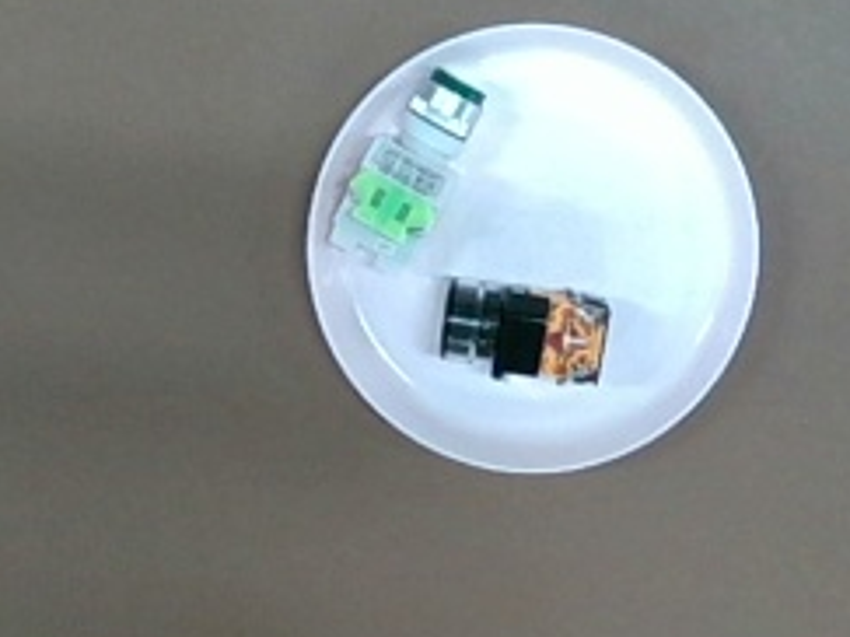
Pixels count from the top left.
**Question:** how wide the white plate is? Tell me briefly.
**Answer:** 184 mm or so.

